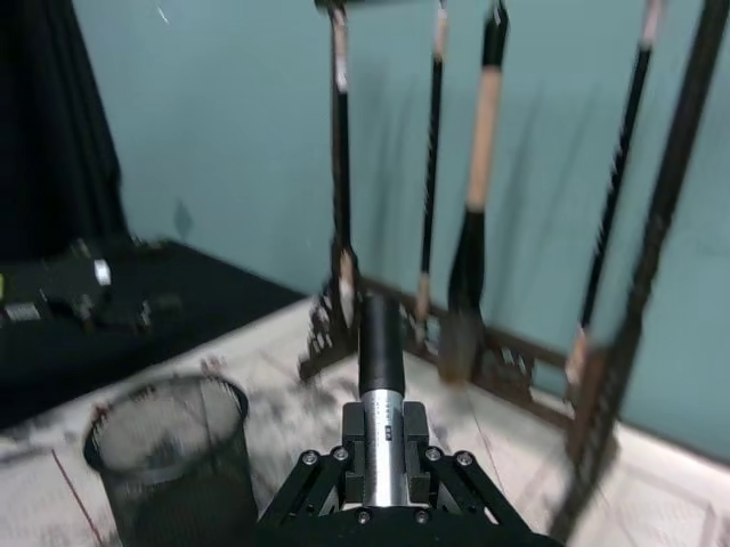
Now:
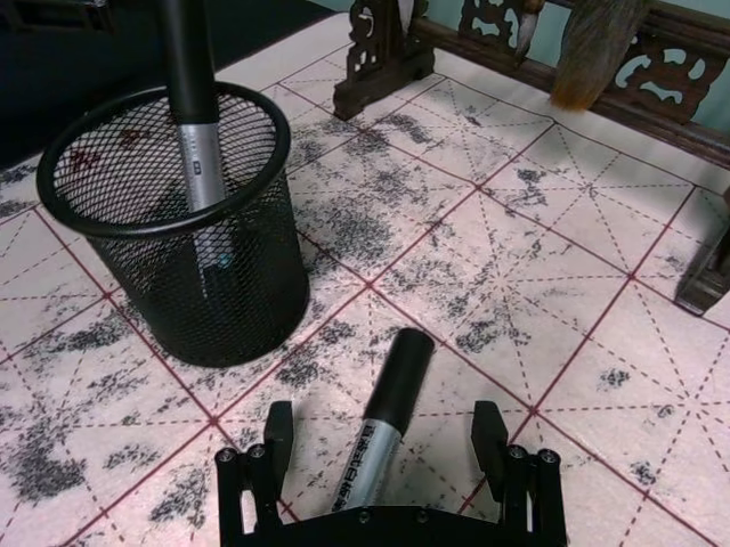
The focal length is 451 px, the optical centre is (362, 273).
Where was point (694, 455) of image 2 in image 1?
out of view
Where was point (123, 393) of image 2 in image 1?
out of view
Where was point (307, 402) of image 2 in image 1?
out of view
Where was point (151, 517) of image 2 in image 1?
out of view
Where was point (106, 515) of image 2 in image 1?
out of view
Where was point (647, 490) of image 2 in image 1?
out of view
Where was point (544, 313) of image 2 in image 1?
hidden
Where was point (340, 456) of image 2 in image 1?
out of view
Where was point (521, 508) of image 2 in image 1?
on the gripper
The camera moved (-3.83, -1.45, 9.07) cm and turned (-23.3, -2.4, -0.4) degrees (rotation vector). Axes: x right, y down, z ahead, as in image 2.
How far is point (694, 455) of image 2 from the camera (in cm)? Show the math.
In image 1: out of view, so can't triangulate
Depth ≈ 18.5 cm
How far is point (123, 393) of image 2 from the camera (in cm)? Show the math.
In image 1: out of view, so can't triangulate
Depth ≈ 20.7 cm
